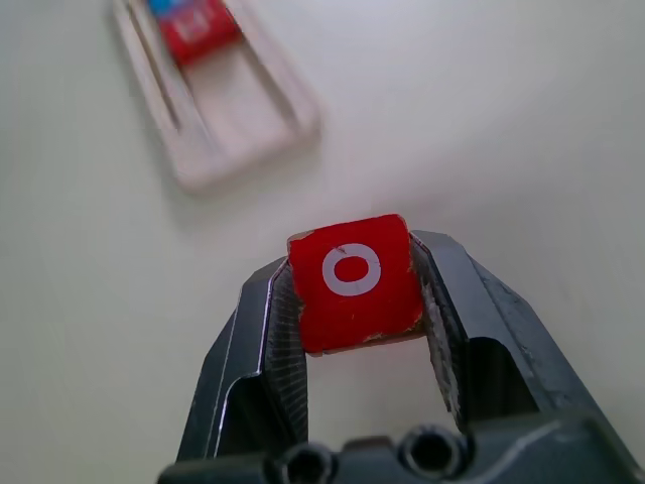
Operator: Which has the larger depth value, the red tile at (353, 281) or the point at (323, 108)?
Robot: The point at (323, 108)
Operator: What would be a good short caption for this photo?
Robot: A gripper holds a red block with a white ring above a pale surface.
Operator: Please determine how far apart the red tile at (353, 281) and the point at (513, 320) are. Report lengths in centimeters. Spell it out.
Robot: Four centimetres
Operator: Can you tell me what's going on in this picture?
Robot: A dark two-fingered gripper is holding a red block marked with a white ring, like a letter O or a zero. Behind it, out of focus on a pale surface, is a light-coloured tray with a red piece and a blue piece at its far end.
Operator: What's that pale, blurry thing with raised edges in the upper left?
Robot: A shallow tray
